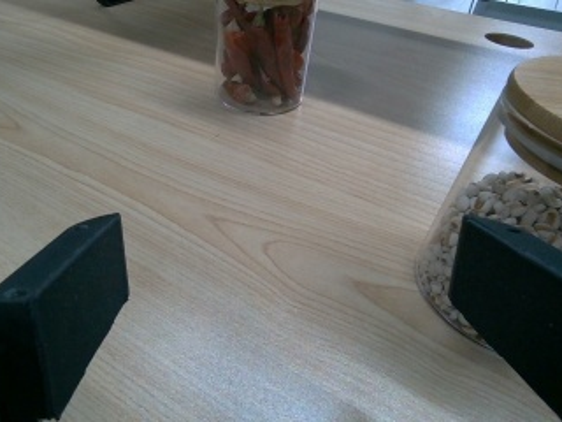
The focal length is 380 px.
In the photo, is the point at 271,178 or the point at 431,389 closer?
the point at 431,389

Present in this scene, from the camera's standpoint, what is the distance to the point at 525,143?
8.5cm

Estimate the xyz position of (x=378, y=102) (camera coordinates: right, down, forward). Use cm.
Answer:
(5.8, -6.5, 23.6)

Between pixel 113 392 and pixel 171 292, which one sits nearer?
pixel 113 392

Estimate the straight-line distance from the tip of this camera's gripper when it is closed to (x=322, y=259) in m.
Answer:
0.03

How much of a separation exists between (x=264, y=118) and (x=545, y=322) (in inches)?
6.45

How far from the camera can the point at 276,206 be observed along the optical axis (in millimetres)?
151

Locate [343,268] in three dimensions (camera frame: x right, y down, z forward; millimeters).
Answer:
(21, 19, 131)

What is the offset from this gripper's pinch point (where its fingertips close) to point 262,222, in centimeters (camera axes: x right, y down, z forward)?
(-0.8, -0.3, 3.1)

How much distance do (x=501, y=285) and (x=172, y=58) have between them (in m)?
0.25

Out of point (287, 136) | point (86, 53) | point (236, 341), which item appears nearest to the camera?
point (236, 341)

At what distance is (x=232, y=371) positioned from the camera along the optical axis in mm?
98

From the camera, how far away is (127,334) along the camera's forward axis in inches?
4.02

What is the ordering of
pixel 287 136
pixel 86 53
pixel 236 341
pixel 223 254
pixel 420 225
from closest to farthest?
1. pixel 236 341
2. pixel 223 254
3. pixel 420 225
4. pixel 287 136
5. pixel 86 53

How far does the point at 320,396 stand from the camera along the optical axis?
0.316 feet

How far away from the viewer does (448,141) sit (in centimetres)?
20.7

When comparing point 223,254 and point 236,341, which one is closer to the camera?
point 236,341

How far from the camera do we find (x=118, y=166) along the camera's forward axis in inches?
6.32

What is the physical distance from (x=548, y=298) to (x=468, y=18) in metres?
0.45

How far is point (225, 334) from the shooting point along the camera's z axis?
0.11 m

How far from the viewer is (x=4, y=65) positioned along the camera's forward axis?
227 millimetres

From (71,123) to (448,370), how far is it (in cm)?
18.8

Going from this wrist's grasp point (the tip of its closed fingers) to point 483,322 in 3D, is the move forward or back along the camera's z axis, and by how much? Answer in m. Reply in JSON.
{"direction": "back", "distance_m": 0.031}

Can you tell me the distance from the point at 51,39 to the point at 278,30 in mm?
193

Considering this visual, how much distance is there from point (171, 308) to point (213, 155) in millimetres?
83

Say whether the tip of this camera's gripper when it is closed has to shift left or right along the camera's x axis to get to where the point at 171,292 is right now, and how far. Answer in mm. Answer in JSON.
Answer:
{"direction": "left", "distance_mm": 34}

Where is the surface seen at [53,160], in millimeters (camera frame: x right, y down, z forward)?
(-98, -22, 158)
